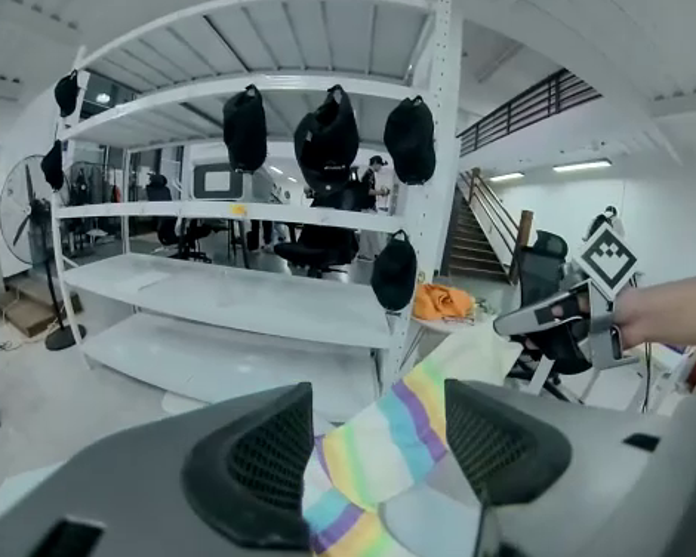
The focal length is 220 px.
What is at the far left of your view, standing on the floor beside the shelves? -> A standing fan.
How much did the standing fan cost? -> I can't tell from the image.
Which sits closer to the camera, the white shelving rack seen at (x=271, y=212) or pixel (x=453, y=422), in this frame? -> Weighing the white shelving rack seen at (x=271, y=212) against pixel (x=453, y=422) for camera distance, the nearer is pixel (x=453, y=422).
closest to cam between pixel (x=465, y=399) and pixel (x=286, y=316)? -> Of the two, pixel (x=465, y=399) and pixel (x=286, y=316), the one nearest the camera is pixel (x=465, y=399).
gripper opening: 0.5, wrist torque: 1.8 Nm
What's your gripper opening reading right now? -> It's 0.5.
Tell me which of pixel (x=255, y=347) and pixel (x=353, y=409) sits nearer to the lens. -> Pixel (x=255, y=347) and pixel (x=353, y=409) differ in depth, and the closer of them is pixel (x=353, y=409).
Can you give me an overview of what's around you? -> I'm in a bright indoor space with a big white shelving unit that has black caps hanging from it, and there are office chairs, a fan, a staircase and a few people around. A striped pastel cloth is between my gripper's jaws, and someone's hand on the right is holding another gripper-like device with a black and white marker on it.
